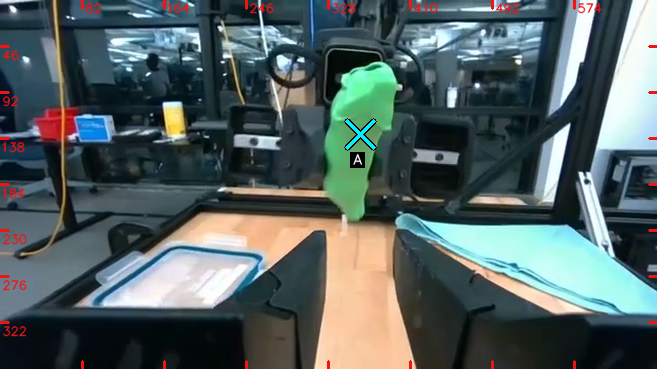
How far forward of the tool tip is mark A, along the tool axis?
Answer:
approximately 5.2cm
